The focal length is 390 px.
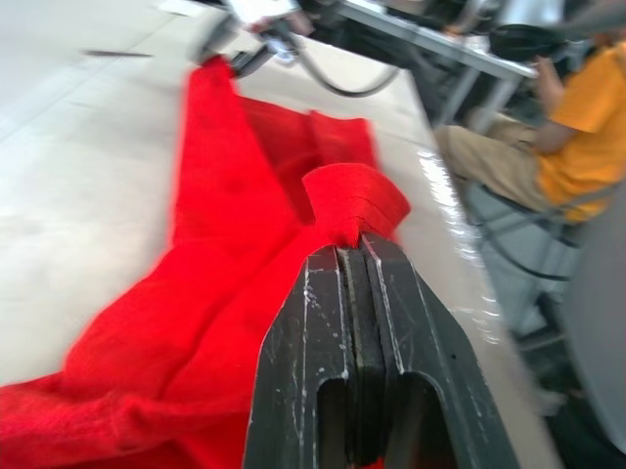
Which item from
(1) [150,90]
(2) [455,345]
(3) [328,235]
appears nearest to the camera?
(2) [455,345]

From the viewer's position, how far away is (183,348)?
17.4 centimetres

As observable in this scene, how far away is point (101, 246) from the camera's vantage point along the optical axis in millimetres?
217

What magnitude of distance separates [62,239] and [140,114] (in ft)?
0.52

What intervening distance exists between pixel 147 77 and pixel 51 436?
1.165 feet

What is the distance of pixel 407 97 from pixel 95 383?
1.763 ft

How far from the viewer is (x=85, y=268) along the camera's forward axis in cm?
20.4

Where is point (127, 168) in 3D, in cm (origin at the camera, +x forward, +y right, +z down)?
(27.4, -13.3, -4.7)

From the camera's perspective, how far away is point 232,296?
0.19m

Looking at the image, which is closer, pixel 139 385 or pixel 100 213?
pixel 139 385

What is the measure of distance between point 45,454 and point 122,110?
0.28 meters

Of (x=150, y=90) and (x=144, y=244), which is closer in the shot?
(x=144, y=244)

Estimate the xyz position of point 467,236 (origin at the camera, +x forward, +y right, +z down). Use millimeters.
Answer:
(344, 138, 3)

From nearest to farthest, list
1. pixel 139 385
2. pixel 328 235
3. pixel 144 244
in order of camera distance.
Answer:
pixel 328 235
pixel 139 385
pixel 144 244

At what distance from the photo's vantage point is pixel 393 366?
0.06 meters

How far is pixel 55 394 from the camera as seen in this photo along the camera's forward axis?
0.477 ft

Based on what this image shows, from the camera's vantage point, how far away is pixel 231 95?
33.2cm

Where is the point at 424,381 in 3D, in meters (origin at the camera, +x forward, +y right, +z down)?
(0.055, 0.016, 0.021)

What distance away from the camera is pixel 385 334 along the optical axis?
6.1 centimetres

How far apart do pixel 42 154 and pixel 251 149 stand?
0.14m

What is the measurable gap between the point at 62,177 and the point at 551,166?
1.29 metres

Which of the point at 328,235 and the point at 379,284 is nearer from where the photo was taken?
the point at 379,284

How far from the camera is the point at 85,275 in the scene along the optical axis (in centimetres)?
20.1
